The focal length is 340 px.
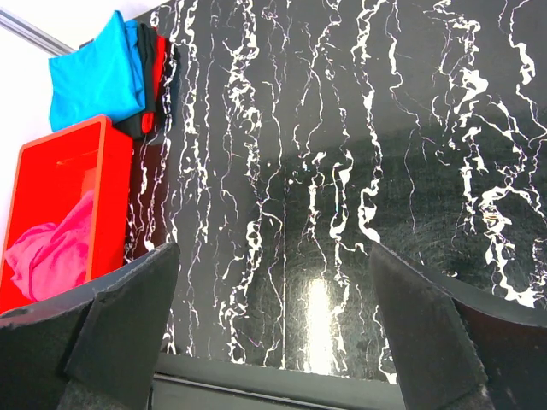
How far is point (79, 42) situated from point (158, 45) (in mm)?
318

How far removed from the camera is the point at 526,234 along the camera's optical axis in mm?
346

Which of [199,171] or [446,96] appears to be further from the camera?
[199,171]

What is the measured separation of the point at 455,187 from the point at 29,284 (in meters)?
0.718

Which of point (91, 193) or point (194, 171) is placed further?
point (91, 193)

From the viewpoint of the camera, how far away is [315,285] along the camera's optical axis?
1.448 feet

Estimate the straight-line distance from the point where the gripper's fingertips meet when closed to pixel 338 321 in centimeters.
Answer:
30.6

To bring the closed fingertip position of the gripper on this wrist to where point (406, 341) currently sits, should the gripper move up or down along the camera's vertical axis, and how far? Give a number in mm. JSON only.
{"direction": "down", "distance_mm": 24}

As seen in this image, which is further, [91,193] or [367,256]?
[91,193]

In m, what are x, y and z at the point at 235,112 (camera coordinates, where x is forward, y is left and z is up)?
(0.563, 0.070, 0.162)

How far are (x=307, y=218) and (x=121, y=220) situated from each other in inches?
14.53

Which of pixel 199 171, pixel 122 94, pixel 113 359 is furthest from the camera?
pixel 122 94

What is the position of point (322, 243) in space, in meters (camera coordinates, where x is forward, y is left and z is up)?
(0.448, -0.061, -0.047)

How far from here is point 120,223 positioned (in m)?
0.622

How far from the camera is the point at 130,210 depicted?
63.8cm

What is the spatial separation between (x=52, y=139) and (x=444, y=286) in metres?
0.786

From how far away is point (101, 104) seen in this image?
64.1cm

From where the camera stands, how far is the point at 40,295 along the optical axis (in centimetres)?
60.7

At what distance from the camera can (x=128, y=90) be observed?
24.18 inches

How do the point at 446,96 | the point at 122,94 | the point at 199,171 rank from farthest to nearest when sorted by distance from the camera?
the point at 122,94
the point at 199,171
the point at 446,96

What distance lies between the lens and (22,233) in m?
0.699

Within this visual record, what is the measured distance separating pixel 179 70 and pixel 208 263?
1.265 feet

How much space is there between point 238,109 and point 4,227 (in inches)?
22.70

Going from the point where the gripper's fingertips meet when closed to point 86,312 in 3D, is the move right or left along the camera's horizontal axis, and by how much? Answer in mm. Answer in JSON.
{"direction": "left", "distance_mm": 44}

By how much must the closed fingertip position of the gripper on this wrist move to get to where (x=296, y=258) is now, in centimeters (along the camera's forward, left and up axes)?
(31.2, -2.8, -4.9)

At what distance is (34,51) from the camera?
0.790 m

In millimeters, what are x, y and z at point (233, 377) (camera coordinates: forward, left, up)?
(473, 61, -241)
